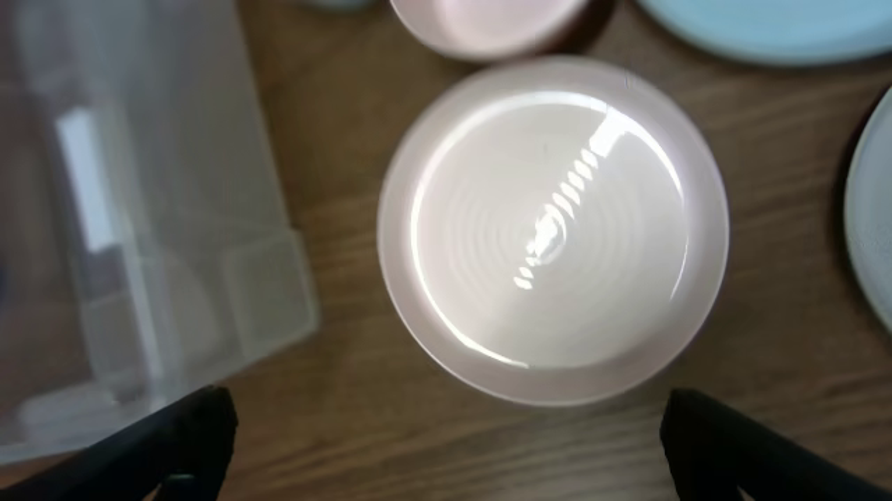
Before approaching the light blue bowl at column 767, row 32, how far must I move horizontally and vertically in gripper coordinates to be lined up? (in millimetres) right by 159 mm, then up by 77 mm
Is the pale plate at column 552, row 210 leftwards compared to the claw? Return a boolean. false
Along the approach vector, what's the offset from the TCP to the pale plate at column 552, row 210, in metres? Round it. 0.17 m
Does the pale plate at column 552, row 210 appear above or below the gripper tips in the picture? above
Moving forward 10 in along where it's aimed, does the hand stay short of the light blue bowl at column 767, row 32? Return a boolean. false
